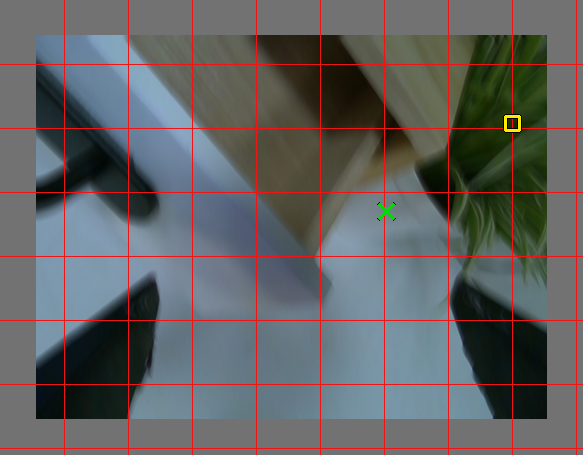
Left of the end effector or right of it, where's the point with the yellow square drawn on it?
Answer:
Looks like right.
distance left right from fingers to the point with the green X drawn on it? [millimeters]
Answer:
About 109mm right.
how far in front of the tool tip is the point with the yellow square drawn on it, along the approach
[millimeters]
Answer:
Estimated 197mm.
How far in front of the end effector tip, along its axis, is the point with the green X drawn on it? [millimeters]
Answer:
234mm from the fingertips.
